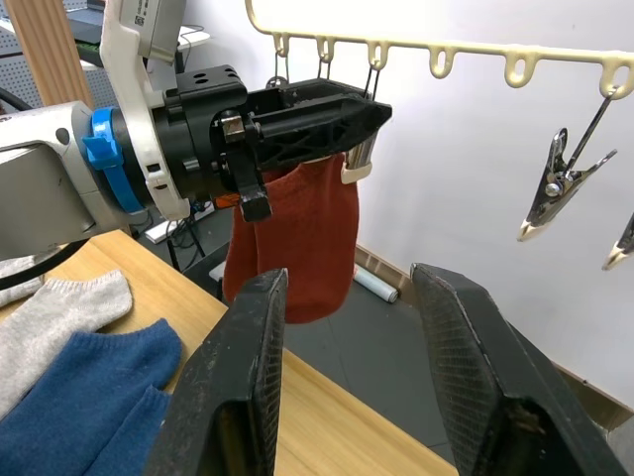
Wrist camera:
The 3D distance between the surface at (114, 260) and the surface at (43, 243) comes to twenty-six centimetres.
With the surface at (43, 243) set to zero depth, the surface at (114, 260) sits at twenty-four centimetres.
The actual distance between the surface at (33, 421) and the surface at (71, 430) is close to three centimetres.
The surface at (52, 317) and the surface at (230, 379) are thirty-six centimetres apart.
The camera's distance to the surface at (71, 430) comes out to twenty-seven centimetres.
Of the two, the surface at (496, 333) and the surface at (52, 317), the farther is the surface at (52, 317).
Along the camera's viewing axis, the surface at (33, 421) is twenty-eight centimetres out.
